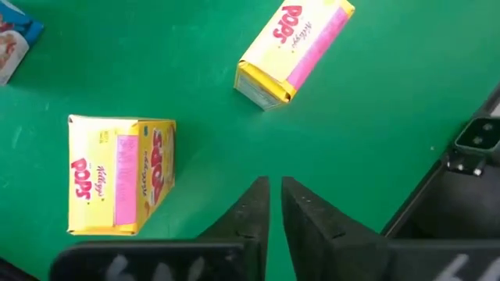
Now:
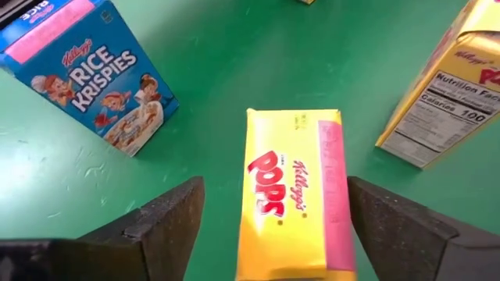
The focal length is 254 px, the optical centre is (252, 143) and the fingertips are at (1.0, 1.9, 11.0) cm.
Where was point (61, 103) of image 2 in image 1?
out of view
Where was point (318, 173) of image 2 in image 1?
[113, 174]
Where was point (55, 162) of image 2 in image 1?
out of view
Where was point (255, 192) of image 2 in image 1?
[74, 183]
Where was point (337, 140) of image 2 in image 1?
[131, 149]
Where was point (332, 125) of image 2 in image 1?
[128, 138]
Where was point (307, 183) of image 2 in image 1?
[105, 180]
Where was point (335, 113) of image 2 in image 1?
[131, 127]
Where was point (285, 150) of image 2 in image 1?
[92, 158]
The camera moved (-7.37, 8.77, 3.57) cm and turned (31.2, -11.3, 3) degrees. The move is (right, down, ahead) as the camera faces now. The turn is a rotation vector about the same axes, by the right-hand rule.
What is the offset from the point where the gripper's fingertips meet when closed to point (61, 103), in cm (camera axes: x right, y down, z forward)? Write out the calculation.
In image 1: out of view, so can't triangulate
Depth ≈ 16.5 cm
Right of the camera ≈ -12.6 cm
Down from the camera ≈ -2.6 cm
From the fingertips = (right, down, depth) − fingertips = (-12.6, -2.6, 16.5) − (1.0, 1.9, 11.0) = (-13.6, -4.5, 5.5) cm
Between the fingers? no
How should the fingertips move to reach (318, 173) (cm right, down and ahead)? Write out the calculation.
In image 1: (113, 174)
Lens distortion: small
Corrected for the turn = (113, 174) rotated by (-31.2, 11.3, -3) degrees = (154, 339)
Shift in y = 339 − 173 = 166 px
Pixels from centre = 339 − 143 = 196 px
Depth = (focal length × move down − pixels from centre × move ahead) ÷ shift = (254 × 8.77 − 196 × 3.57) ÷ 166 = (2227.58 − 699.72) ÷ 166 = 1527.86 ÷ 166 = 9.2 cm
Right of the camera = (x − centre x) × depth ÷ focal length = (318 − 252) × 9.2 ÷ 254 = 2.4 cm
Down from the camera = (y − centre y) × depth ÷ focal length = (173 − 143) × 9.2 ÷ 254 = 1.1 cm
From the fingertips = (right, down, depth) − fingertips = (2.4, 1.1, 9.2) − (1.0, 1.9, 11.0) = (1.4, -0.8, -1.8) cm
Between the fingers? maybe
